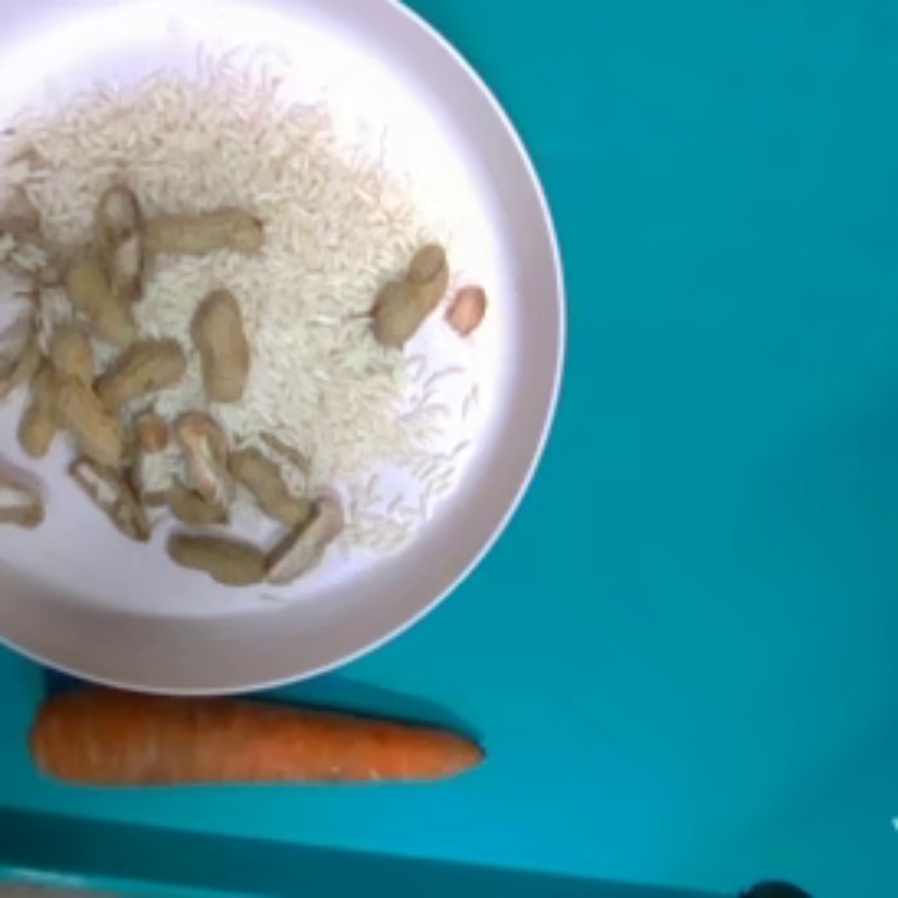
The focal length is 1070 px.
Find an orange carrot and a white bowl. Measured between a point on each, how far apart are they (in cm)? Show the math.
Orange carrot: pixel (113, 739), depth ~ 28.6 cm
White bowl: pixel (90, 18), depth ~ 25.2 cm
Gap in the image plane ~ 17.7 cm
Depth gap = 28.6 - 25.2 = 3.4 cm
Straight-line distance = sqrt(gap in the image plane**2 + depth gap**2) = sqrt(17.7**2 + 3.4**2) = 18.0 cm
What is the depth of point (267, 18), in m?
0.257
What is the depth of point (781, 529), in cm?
31.5
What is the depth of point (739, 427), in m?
0.305
